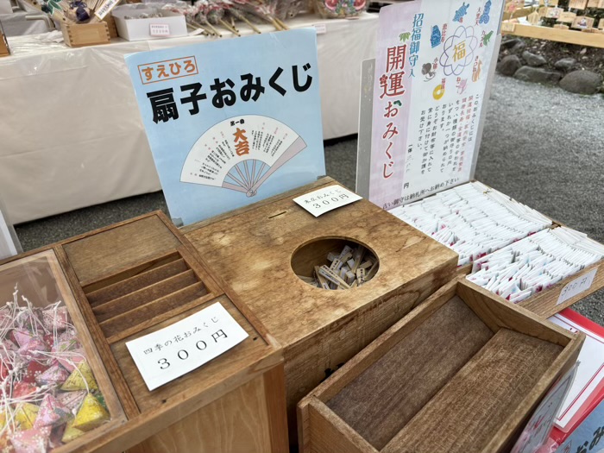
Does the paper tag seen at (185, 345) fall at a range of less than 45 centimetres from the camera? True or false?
False.
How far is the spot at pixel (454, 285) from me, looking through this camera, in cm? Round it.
87
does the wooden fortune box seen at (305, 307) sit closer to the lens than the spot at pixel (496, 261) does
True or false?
True.
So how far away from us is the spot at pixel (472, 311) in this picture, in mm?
887
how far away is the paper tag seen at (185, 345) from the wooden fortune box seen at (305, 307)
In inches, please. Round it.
6
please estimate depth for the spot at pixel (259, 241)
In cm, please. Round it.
90
